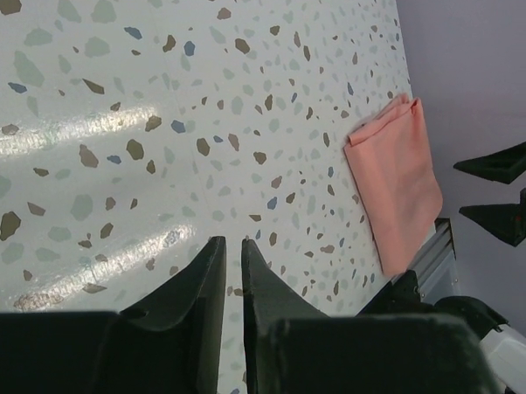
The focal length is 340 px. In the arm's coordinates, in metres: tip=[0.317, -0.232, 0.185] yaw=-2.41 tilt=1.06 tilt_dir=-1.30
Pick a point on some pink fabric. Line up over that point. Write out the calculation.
Pink fabric: at (387, 151)
Spot straight below the gripper: (109, 225)
Offset right in the picture ≈ 0.405 m
Offset up in the picture ≈ 0.103 m
Picture right, in the arm's axes = (cos(yaw), sin(yaw)) = (cos(-2.41), sin(-2.41)) = (-0.744, -0.668)
Picture up, in the arm's axes = (-sin(yaw), cos(yaw)) = (0.668, -0.744)
Move = offset right × picture right + offset up × picture up = 0.405 × (-0.744, -0.668) + 0.103 × (0.668, -0.744) = (-0.233, -0.347) m
Target = tip + move = (0.317, -0.232) + (-0.233, -0.347) = (0.084, -0.579) m
Distance to move = √((-0.233)² + (-0.347)²) = 0.418 m
Already lined up (within 0.02 m)? 0.418 ≥ 0.02, so no
